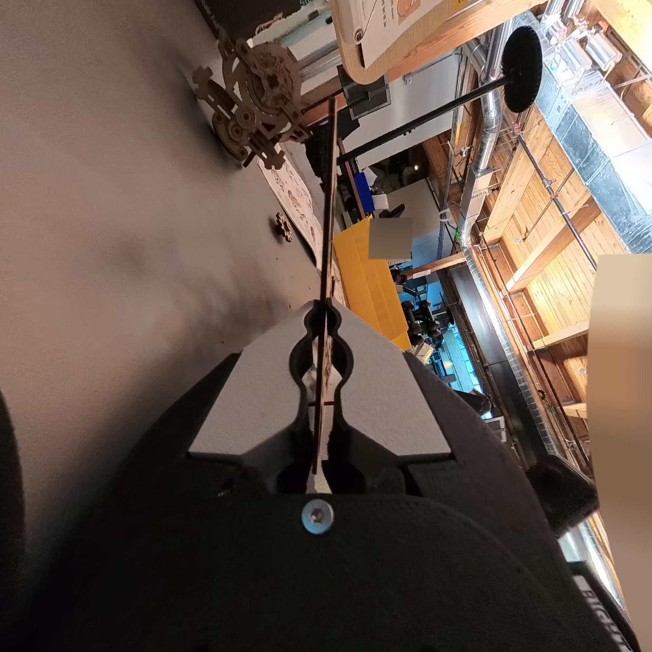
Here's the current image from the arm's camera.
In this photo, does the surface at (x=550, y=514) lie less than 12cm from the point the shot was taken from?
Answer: No.
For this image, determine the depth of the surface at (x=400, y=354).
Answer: 9.5cm.
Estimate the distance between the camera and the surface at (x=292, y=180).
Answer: 38.3cm.
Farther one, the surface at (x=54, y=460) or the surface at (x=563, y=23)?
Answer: The surface at (x=563, y=23).
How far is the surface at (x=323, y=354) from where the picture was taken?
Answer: 14.4cm.
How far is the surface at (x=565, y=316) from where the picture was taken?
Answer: 469.7cm.
